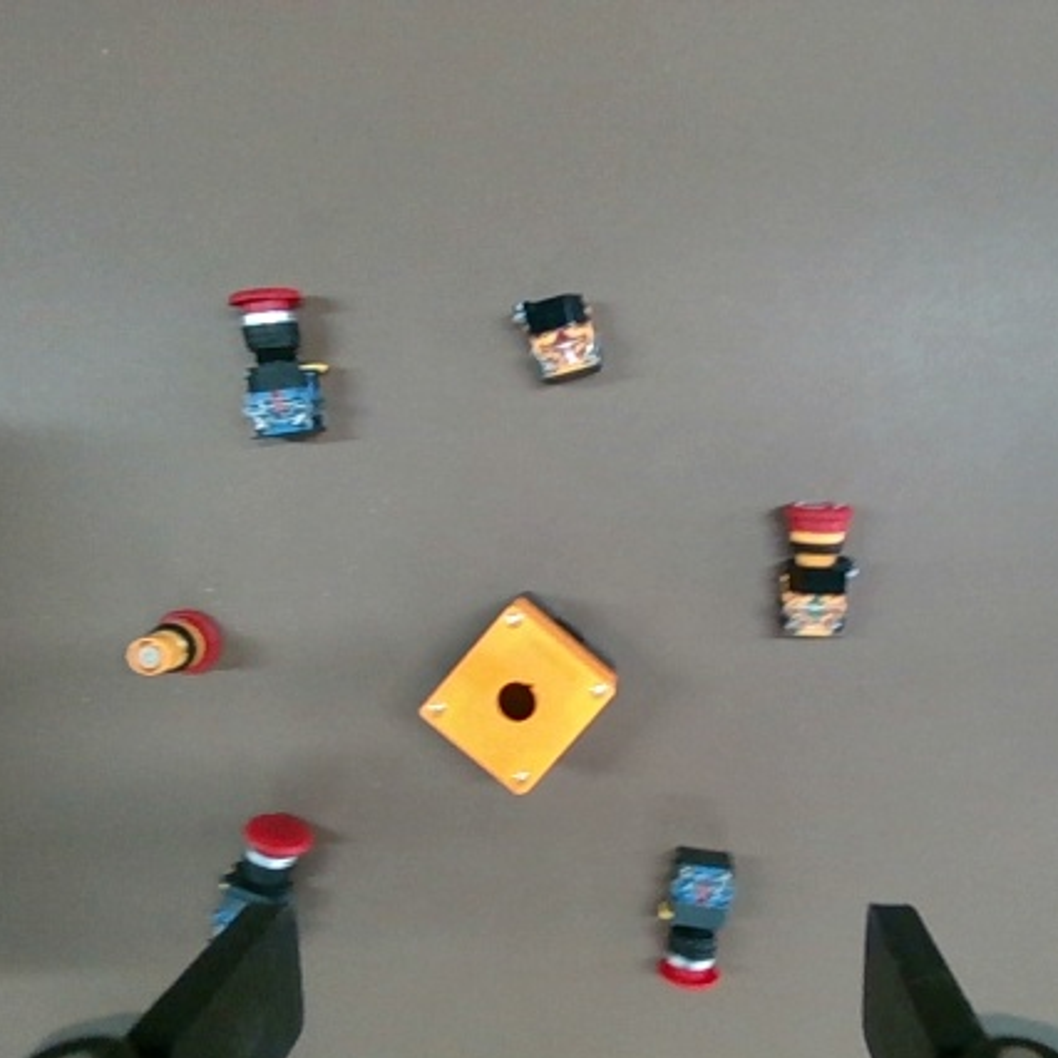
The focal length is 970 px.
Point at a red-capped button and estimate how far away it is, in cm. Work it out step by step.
Location: (276, 833)
Opposite edges: (247, 835), (314, 835)
Size in pixels = 314 − 247 = 67 px
Real size ≈ 3.7 cm
Distance from the camera = focal length × real size / size in pixels = 970 × 3.7 / 67 = 53.6 cm
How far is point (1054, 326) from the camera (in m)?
0.543
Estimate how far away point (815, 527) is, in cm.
52.7
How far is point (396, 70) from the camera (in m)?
0.515
